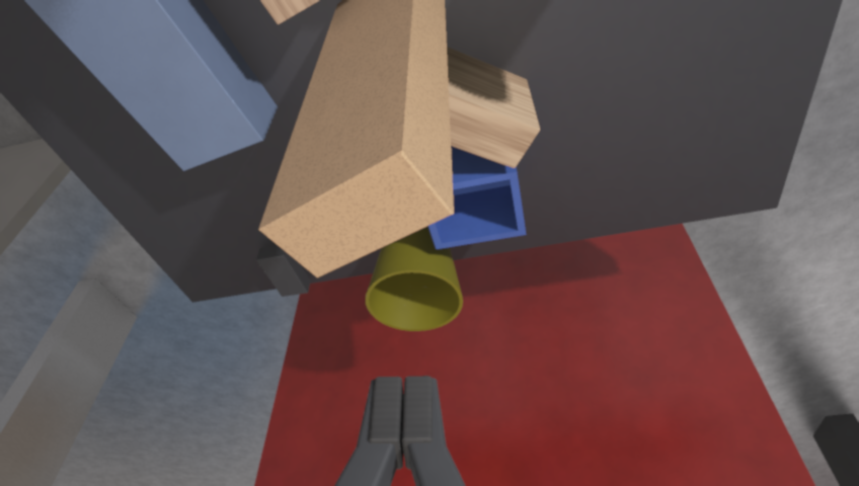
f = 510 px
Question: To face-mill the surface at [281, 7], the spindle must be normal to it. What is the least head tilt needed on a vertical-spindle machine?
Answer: 0 degrees

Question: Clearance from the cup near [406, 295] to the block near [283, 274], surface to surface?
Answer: 3.8 in

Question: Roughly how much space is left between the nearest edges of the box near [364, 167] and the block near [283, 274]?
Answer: 9.1 in

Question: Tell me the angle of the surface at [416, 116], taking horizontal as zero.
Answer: 90 degrees

